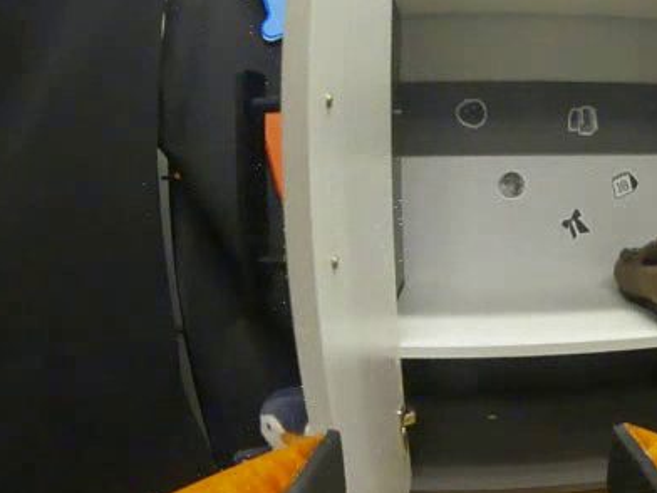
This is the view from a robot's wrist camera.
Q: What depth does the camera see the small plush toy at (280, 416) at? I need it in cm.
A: Approximately 65.2 cm.
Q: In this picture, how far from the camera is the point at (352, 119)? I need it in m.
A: Depth: 0.332 m.
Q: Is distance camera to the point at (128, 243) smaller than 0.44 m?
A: No.
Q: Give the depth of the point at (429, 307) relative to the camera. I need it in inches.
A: The point at (429, 307) sits about 26.3 in away.
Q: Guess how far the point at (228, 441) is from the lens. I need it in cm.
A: 117.3 cm from the camera.
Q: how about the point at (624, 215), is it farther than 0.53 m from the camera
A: Yes.
